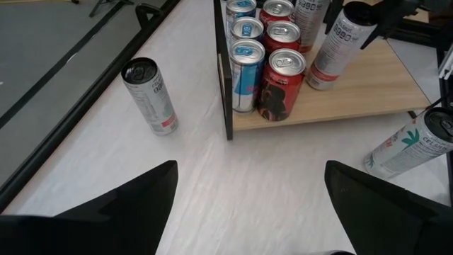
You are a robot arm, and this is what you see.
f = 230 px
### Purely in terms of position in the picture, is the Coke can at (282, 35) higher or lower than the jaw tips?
Higher

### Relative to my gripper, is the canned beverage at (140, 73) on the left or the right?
Left

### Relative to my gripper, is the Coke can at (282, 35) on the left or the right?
Right

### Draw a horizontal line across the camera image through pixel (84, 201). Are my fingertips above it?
Yes

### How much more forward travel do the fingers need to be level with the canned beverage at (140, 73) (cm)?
24.9cm

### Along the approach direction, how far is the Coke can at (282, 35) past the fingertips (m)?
0.293m

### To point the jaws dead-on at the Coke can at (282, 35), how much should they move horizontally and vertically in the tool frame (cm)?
Right: 7.3cm / up: 7.2cm

